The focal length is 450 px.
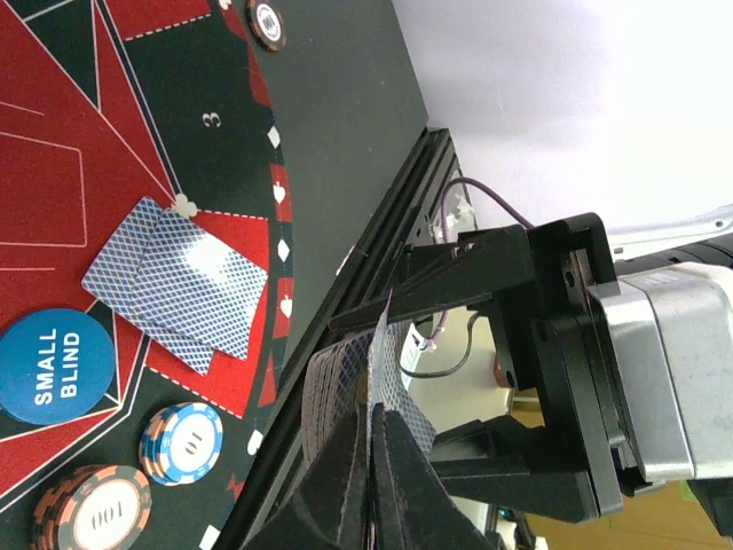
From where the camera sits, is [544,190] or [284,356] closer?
[284,356]

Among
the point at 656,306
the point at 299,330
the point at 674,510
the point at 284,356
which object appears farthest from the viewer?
the point at 674,510

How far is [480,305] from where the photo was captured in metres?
0.216

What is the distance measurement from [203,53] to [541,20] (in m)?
0.464

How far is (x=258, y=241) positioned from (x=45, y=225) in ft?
0.436

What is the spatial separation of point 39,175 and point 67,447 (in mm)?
118

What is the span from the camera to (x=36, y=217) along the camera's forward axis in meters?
0.189

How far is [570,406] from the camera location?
0.507ft

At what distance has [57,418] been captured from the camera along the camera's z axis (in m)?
0.187

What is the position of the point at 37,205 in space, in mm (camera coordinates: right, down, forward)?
(-141, -31, 190)

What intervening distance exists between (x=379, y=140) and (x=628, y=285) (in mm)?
418

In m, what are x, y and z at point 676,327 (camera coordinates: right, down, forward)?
(0.064, 0.010, 0.093)

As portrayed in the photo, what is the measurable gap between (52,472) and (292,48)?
1.080 ft

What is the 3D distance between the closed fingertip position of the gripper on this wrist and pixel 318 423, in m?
0.036

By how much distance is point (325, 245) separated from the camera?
38.4 cm

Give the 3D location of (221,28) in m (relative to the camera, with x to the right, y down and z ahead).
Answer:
(-0.097, -0.164, 0.293)

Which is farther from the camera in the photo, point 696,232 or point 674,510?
point 674,510

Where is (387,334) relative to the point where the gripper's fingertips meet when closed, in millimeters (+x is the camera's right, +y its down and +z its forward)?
(6, -13, 62)

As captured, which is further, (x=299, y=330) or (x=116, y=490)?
(x=299, y=330)

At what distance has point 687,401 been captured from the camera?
9.3 centimetres

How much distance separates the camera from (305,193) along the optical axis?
0.363 meters

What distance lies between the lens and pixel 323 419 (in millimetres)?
127

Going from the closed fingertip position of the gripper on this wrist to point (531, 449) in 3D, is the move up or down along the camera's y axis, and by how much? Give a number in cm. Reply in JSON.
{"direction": "down", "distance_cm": 3.3}

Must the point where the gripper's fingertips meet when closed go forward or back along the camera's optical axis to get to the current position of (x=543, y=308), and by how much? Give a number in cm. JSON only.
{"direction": "forward", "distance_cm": 6.8}

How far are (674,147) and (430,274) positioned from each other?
61.9 centimetres

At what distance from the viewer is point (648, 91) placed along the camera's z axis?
1.859ft

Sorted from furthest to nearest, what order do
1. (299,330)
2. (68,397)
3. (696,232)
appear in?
1. (696,232)
2. (299,330)
3. (68,397)
